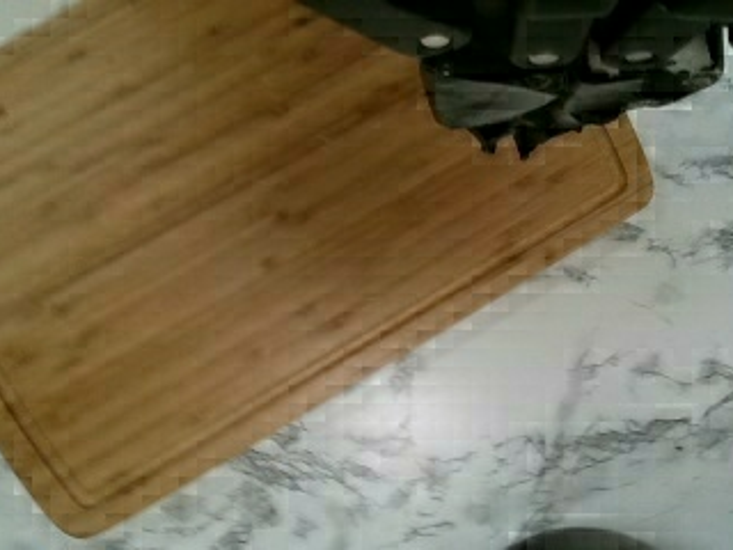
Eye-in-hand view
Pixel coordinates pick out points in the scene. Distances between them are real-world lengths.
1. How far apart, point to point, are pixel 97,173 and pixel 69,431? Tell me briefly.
About 15.2 cm apart.
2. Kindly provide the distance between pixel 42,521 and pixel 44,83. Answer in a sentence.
They're about 25.9 cm apart.
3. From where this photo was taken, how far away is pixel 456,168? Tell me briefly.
Roughly 42.7 cm.
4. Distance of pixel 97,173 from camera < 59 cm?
Yes.
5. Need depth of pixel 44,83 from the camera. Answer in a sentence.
The camera is 43.8 cm from pixel 44,83.
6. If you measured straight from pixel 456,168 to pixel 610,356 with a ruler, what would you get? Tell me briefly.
Around 14.7 cm.
